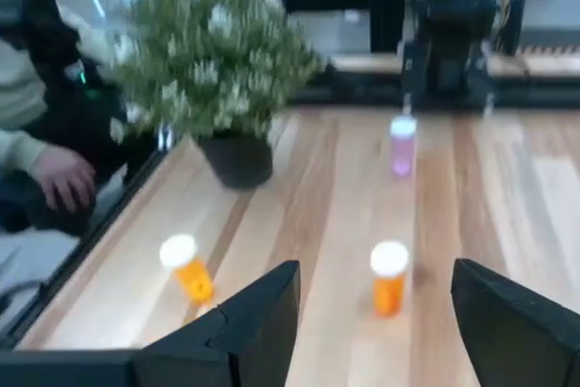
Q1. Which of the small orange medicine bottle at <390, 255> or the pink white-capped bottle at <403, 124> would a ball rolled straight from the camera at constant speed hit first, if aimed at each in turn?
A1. The small orange medicine bottle.

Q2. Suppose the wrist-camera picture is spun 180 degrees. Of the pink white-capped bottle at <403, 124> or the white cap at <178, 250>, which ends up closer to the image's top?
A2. The white cap.

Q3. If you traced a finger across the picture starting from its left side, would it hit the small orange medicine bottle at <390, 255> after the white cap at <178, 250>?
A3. Yes.

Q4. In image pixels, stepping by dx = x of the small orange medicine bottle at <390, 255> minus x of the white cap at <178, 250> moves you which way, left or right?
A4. Right.

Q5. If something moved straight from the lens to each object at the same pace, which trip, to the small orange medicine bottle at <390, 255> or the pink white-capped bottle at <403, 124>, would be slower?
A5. The pink white-capped bottle.

